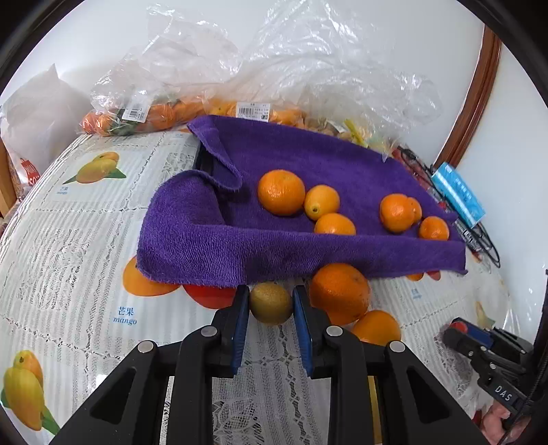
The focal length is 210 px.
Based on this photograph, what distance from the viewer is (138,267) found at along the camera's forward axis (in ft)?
0.372

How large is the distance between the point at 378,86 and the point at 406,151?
0.240 metres

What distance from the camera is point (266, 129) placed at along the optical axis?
0.253 meters

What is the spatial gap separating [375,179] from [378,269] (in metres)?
0.203

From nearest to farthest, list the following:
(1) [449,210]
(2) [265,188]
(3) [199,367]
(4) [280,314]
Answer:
(3) [199,367] → (4) [280,314] → (2) [265,188] → (1) [449,210]

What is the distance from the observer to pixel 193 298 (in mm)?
121

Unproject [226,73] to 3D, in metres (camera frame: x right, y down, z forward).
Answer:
(-0.050, -0.187, 0.182)

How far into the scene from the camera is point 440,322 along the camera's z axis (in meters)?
0.149

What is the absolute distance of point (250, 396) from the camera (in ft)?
0.295

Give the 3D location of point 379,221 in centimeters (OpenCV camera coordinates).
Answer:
(12.6, -1.9, 21.9)

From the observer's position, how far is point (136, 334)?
0.094m

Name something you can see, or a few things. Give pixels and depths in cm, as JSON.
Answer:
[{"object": "brownish fruit", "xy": [270, 303], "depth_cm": 10.5}]

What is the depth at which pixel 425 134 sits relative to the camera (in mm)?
459

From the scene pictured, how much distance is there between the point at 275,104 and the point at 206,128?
6.05 inches

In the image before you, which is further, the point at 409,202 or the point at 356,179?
the point at 356,179

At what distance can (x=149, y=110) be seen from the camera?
0.213 meters

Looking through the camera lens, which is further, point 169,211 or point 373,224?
point 373,224

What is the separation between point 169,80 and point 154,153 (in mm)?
98
